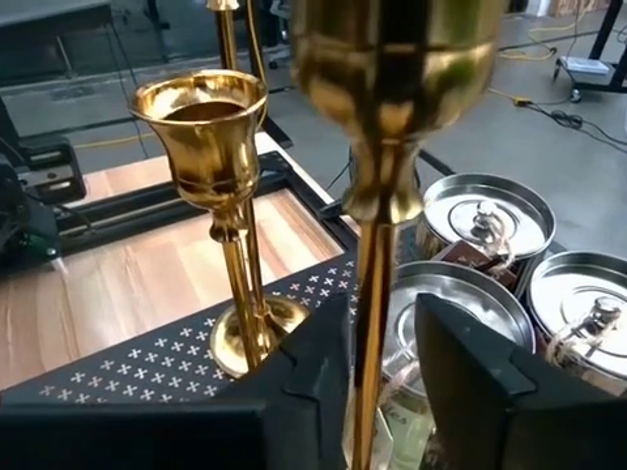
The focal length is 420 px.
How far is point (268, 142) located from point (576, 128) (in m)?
2.491

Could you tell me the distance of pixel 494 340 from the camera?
7.3cm

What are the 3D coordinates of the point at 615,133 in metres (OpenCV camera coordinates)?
(1.844, -0.619, 2.428)

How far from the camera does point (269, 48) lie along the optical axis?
313.6 cm

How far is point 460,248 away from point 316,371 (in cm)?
16.7

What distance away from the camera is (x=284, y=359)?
7.0 cm

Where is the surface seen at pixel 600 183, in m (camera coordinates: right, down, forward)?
(1.466, -0.265, 2.043)

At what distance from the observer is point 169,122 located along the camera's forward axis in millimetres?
101

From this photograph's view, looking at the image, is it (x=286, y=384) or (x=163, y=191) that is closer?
(x=286, y=384)

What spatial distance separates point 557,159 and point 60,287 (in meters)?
2.386

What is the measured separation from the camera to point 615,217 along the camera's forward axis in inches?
72.45

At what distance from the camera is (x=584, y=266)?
0.212 m

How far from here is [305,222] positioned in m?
0.574

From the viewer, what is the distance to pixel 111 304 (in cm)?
47.9

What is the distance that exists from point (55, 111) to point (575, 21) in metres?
4.248

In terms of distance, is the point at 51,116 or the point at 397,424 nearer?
the point at 397,424

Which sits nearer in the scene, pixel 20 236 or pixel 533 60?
pixel 20 236

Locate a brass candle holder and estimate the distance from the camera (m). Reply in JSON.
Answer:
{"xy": [374, 157], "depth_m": 0.070}
